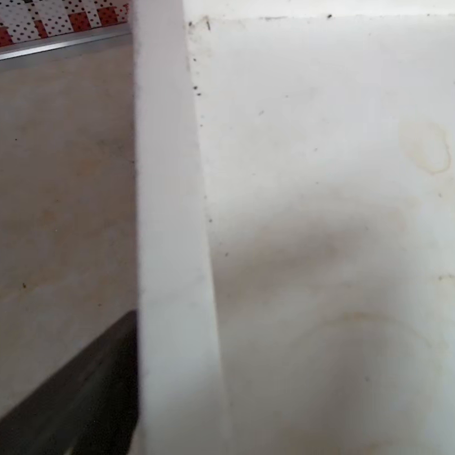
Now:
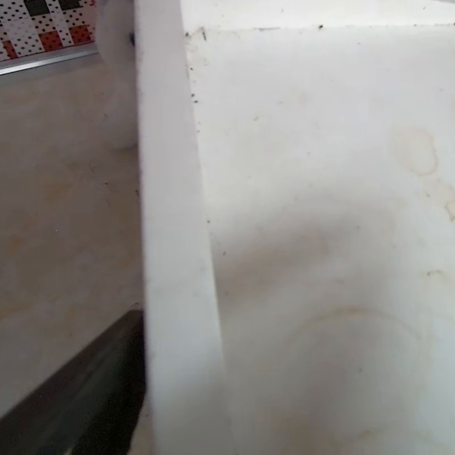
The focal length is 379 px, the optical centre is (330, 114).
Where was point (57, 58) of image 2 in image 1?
[86, 39]
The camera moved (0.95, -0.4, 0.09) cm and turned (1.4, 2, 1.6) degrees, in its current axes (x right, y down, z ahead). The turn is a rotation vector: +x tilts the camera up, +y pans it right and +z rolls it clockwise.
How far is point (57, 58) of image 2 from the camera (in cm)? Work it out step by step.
Match in image 1: (86, 39)
Lens distortion: small
With the camera's turn undone = (86, 39) rotated by (-1.4, -2, -1.6) degrees = (66, 54)
Shift in x = 66 - 57 = 9 px, too small to triangulate
Depth ≈ 42.9 cm
